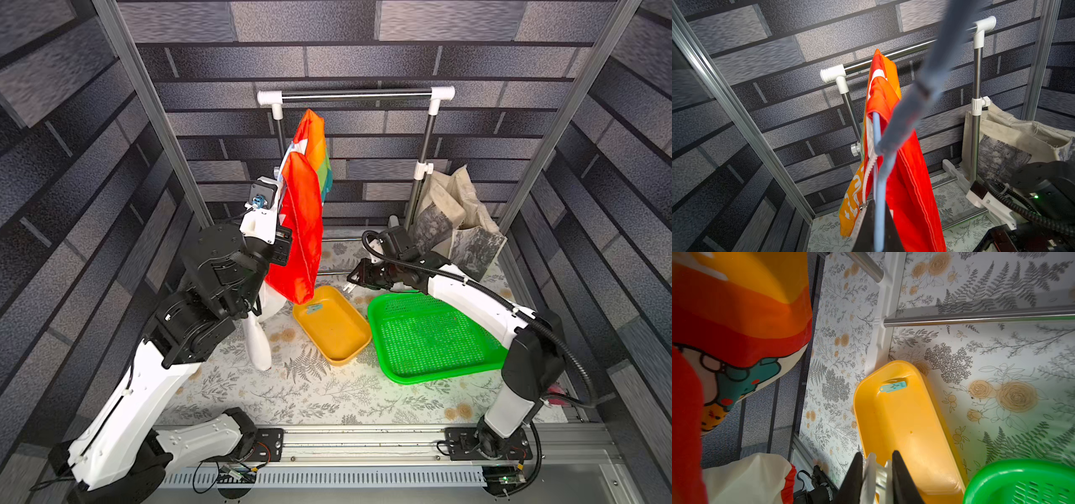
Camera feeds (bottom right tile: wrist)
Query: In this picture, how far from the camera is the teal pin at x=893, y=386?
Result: 0.297 m
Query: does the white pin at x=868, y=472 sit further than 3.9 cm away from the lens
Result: Yep
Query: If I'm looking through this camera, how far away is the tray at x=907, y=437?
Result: 0.297 m
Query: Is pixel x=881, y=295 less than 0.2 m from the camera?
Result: Nope
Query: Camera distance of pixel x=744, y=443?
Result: 0.522 m
